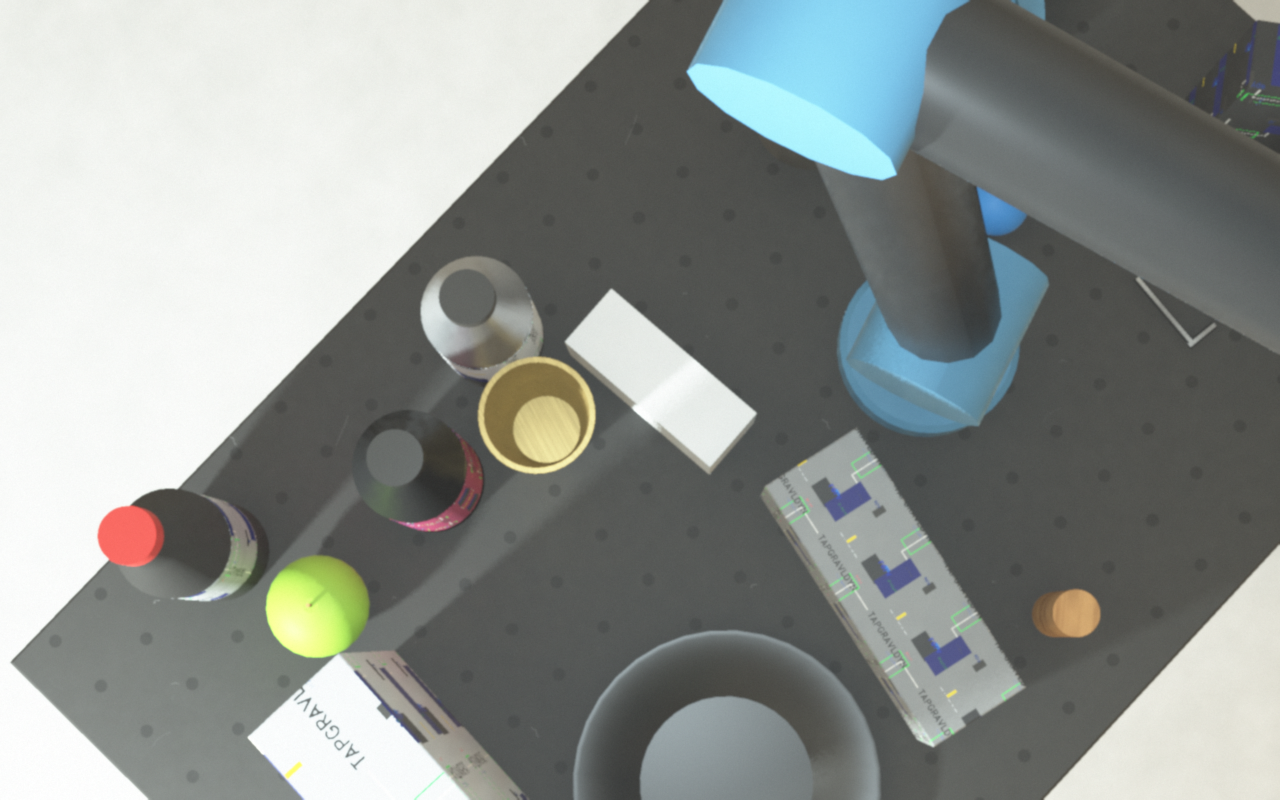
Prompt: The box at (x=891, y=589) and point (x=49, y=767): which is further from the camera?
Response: Point (x=49, y=767)

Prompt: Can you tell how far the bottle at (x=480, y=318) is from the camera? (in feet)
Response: 4.0 feet

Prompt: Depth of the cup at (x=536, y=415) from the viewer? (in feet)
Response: 4.5 feet

